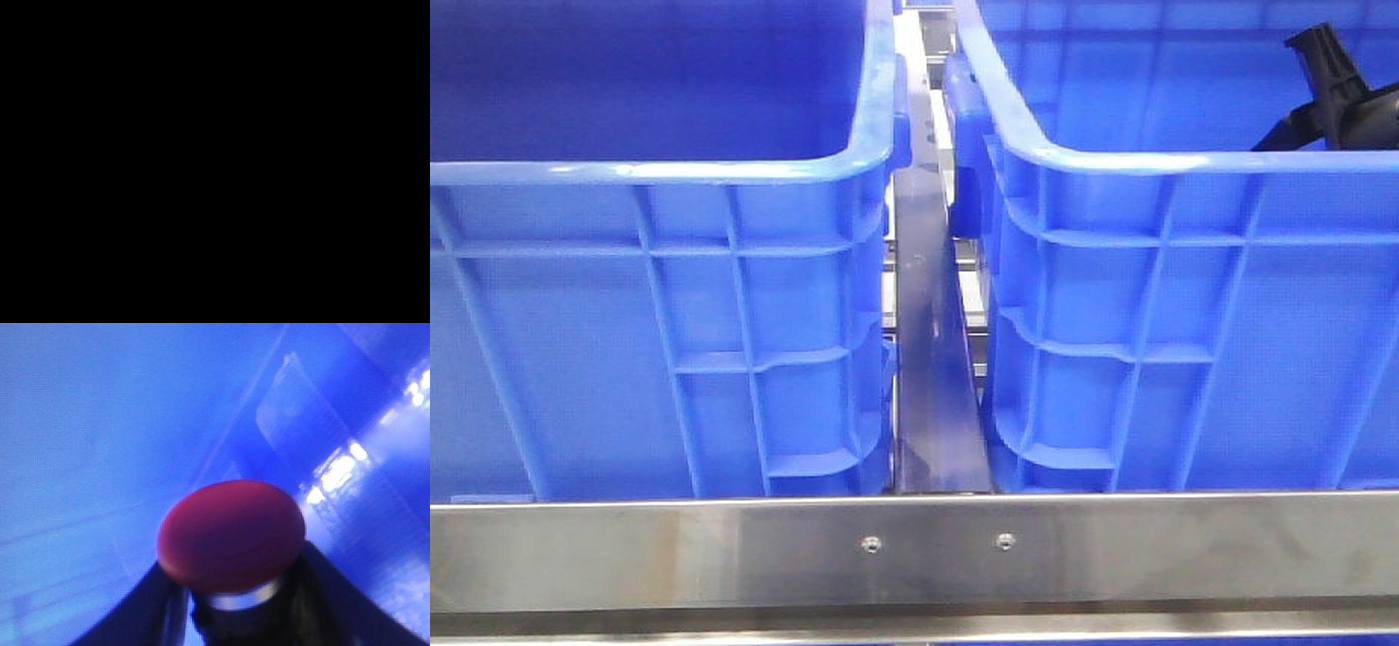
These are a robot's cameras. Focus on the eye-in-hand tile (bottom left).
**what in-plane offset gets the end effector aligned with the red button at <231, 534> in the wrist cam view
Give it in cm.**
0.3 centimetres to the left and 2.4 centimetres up, roughly.

